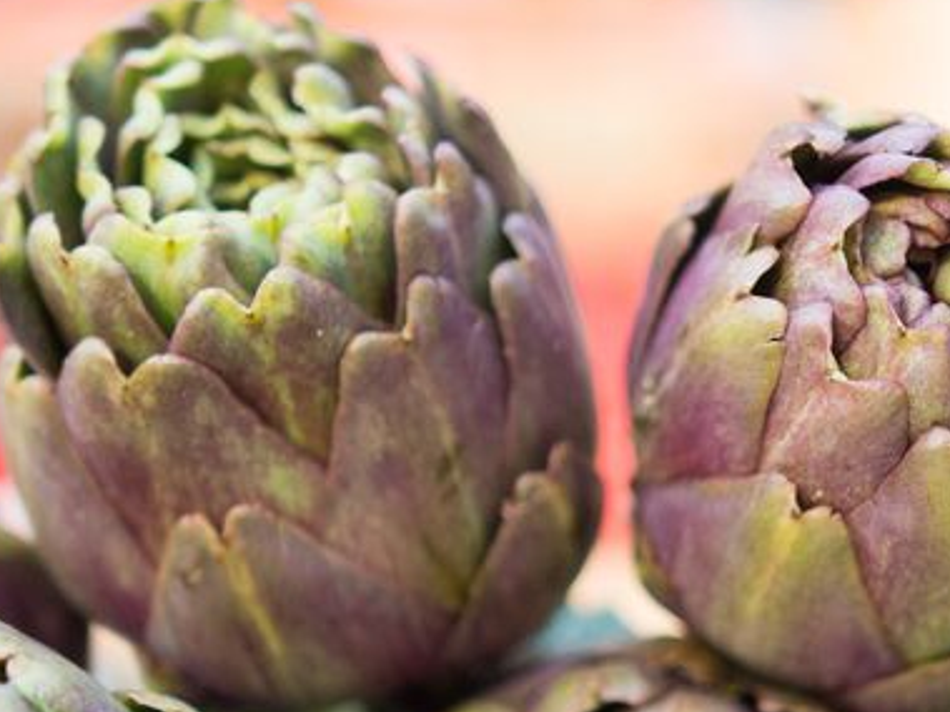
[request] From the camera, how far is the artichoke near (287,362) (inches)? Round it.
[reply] 16 inches
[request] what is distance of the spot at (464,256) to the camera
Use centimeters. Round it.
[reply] 42 centimeters
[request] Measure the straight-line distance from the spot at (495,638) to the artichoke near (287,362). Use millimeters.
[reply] 58 millimeters
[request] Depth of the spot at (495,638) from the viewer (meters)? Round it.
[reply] 0.45 meters
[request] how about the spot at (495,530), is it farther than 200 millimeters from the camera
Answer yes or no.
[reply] yes
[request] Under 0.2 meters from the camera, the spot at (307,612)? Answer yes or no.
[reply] no
